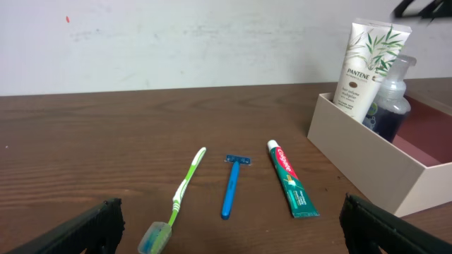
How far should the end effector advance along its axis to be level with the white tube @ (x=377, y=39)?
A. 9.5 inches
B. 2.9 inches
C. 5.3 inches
A.
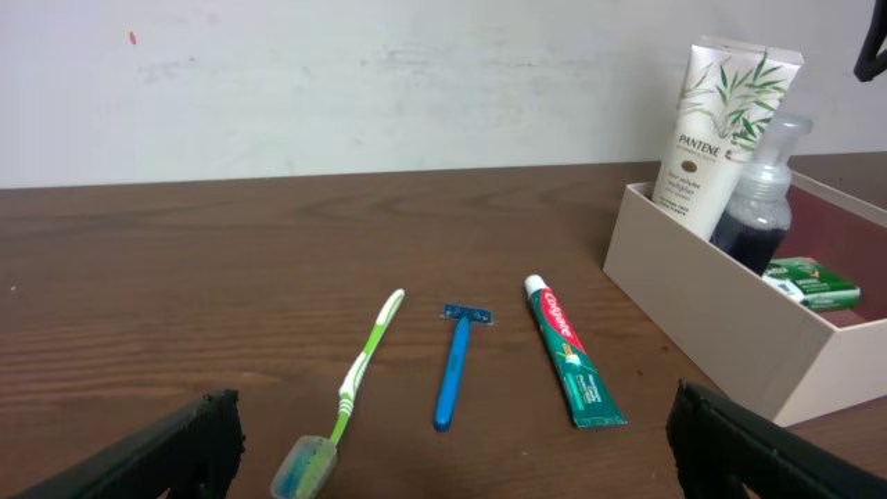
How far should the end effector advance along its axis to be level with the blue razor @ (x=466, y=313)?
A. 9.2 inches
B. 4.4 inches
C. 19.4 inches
A.
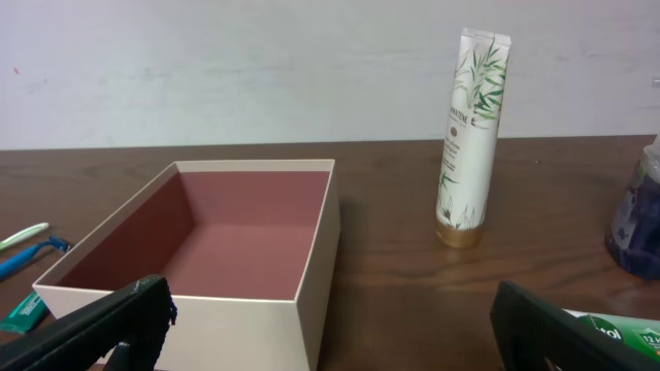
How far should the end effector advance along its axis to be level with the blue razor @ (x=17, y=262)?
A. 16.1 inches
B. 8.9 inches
B.
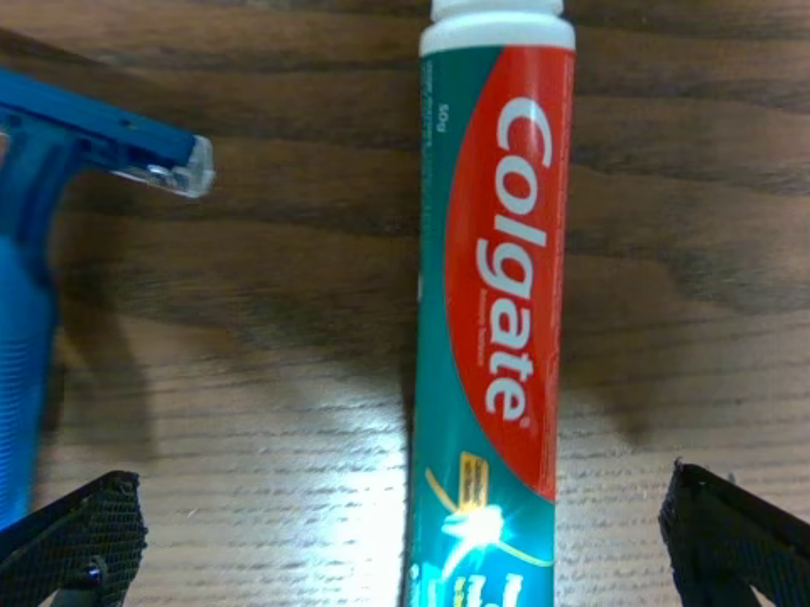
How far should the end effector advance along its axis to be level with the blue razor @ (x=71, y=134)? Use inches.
0.4 inches
